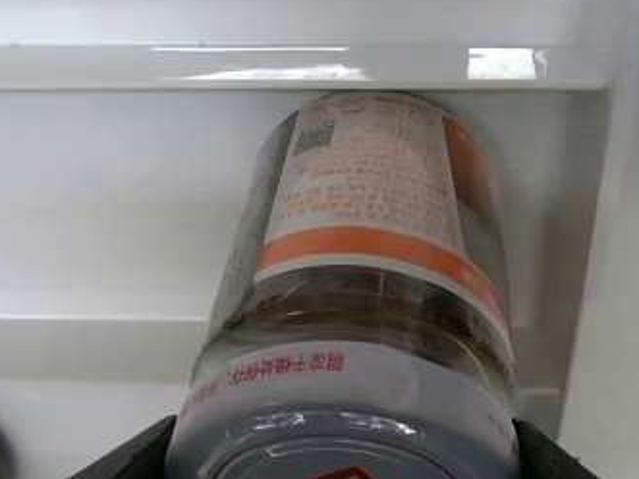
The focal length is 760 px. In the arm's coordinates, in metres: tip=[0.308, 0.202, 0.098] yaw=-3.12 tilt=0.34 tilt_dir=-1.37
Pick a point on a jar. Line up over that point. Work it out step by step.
Jar: at (344, 458)
Spot straight below the gripper: (348, 437)
Gap right in the image ≈ 0.003 m
Gap up in the image ≈ 0.019 m (as if seen from straight overhead; perspective puts the point's pixel below the landing spot)
Image right, in the arm's axes = (cos(yaw), sin(yaw)) = (cos(-3.12), sin(-3.12)) = (-1.000, -0.022)
Image up, in the arm's axes = (-sin(yaw), cos(yaw)) = (0.022, -1.000)
Move = gap right * image right + gap up * image up = 0.003 * (-1.000, -0.022) + 0.019 * (0.022, -1.000) = (-0.003, -0.019) m
Goal = tip + move = (0.308, 0.202) + (-0.003, -0.019) = (0.305, 0.183) m
Length of the move = sqrt((-0.003)^2 + (-0.019)^2) = 0.019 m
Lined up before the move (within 0.02 m)? 0.019 < 0.02, so yes
